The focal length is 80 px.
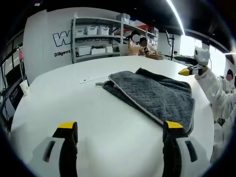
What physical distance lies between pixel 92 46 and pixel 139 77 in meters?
2.634

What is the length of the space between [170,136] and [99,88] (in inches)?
10.98

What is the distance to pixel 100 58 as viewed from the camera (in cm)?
261.2

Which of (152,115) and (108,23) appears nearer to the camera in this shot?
(152,115)

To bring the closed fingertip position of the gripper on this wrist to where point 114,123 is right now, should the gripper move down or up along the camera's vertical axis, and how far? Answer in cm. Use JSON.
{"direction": "down", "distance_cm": 3.0}

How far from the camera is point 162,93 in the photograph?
231mm

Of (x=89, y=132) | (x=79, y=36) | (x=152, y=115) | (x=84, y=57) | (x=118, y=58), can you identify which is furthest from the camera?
(x=84, y=57)

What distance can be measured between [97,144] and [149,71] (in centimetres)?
34.4

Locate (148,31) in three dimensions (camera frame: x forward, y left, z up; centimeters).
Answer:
(368.9, -180.1, 361.9)

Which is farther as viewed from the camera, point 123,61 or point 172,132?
point 123,61

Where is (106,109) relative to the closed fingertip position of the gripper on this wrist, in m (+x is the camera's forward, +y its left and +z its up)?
(0.080, 0.031, -0.006)

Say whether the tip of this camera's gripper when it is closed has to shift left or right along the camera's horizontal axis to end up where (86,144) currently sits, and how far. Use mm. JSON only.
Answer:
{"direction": "left", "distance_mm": 62}

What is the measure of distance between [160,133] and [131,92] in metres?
0.143

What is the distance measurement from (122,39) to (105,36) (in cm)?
59.6

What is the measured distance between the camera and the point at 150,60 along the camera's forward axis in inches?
39.65

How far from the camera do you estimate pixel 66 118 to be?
161 millimetres

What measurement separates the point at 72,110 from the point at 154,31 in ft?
17.675

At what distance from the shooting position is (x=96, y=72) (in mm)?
459

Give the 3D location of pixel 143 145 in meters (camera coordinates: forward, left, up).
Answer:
(0.116, -0.047, -0.110)

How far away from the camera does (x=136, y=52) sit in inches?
58.85

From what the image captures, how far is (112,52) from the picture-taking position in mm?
2328

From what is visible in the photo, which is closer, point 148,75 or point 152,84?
point 152,84

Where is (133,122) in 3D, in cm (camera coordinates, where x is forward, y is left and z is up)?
(16.9, -3.2, -7.9)

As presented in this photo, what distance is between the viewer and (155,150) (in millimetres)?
101

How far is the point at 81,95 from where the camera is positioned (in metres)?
0.253

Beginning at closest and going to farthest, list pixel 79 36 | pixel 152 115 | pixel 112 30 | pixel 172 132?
pixel 172 132 < pixel 152 115 < pixel 79 36 < pixel 112 30

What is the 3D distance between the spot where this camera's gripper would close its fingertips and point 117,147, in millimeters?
60
